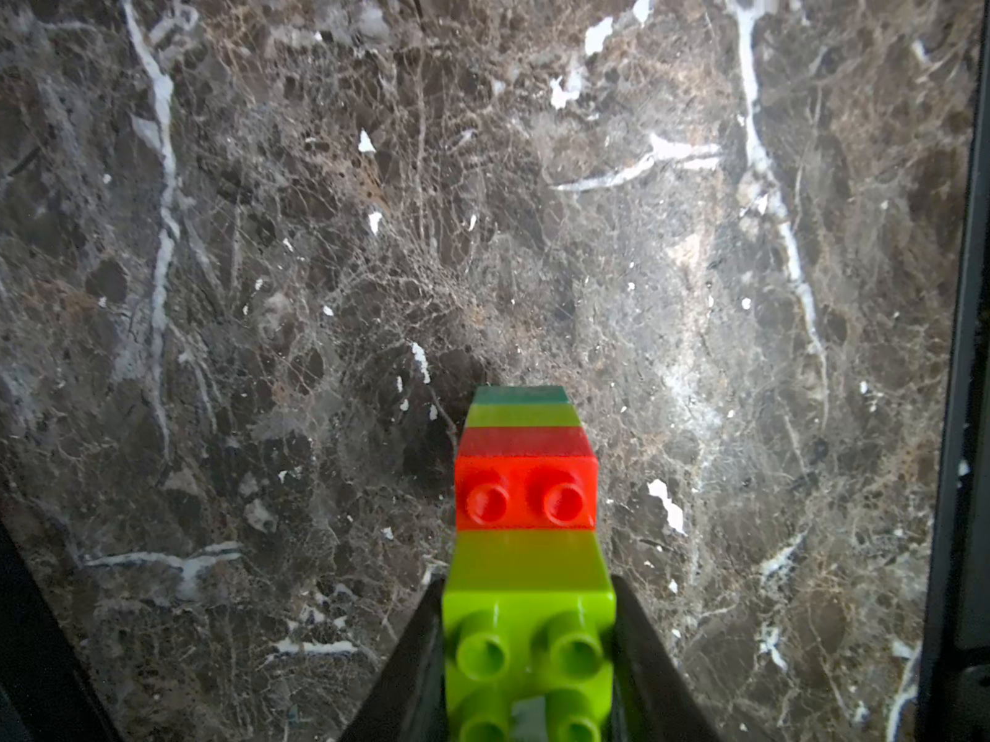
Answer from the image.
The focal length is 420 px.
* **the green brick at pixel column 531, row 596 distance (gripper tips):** 0.023m
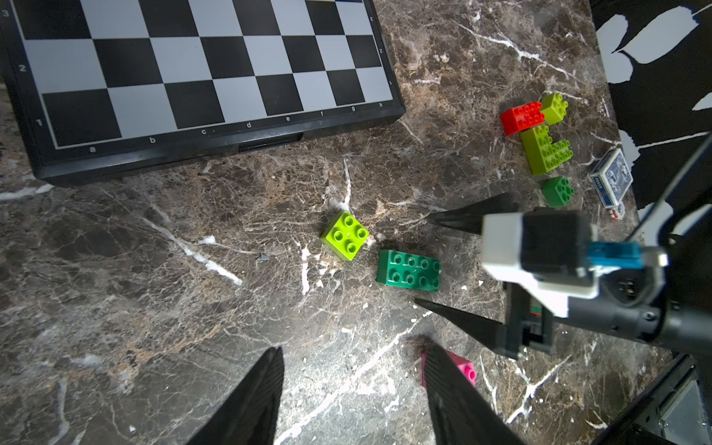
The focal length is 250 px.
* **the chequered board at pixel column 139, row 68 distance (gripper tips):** 0.216m
